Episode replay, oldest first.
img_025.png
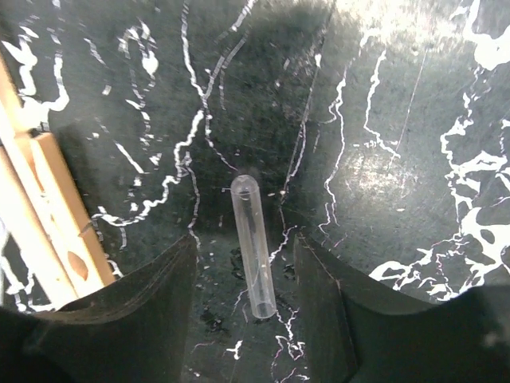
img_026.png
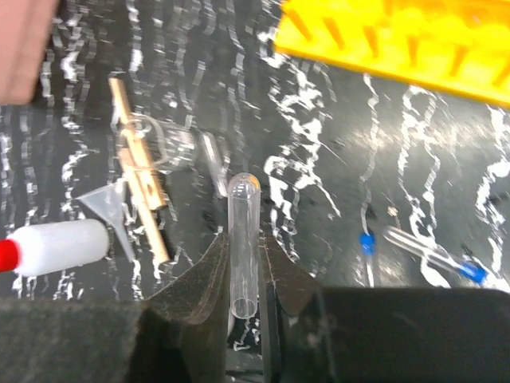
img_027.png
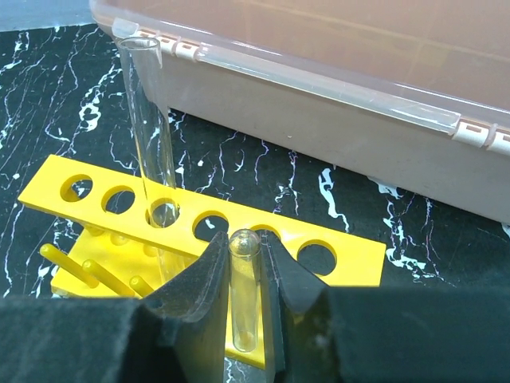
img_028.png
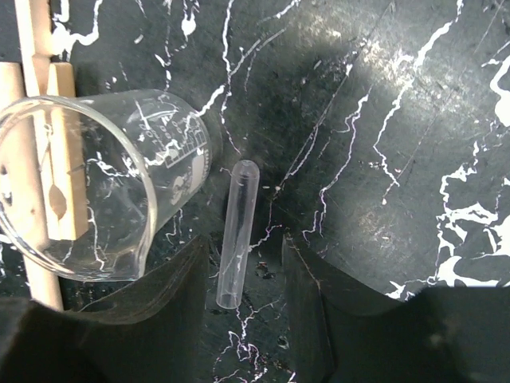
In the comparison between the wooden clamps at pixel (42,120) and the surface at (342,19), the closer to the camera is the surface at (342,19).
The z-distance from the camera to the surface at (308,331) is 8.4 centimeters.
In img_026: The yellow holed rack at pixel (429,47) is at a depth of 28.9 centimeters.
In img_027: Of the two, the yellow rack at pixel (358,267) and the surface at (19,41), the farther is the surface at (19,41).
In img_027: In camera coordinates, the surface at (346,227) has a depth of 29.9 centimeters.
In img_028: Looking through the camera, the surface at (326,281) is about 8.9 centimeters away.
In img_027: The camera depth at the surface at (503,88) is 19.3 centimeters.
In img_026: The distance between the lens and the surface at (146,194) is 42.2 centimeters.
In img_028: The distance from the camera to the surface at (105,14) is 14.9 centimeters.
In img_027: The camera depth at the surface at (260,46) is 24.1 centimeters.
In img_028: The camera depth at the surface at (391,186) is 15.2 centimeters.
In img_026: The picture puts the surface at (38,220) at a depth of 52.5 centimeters.
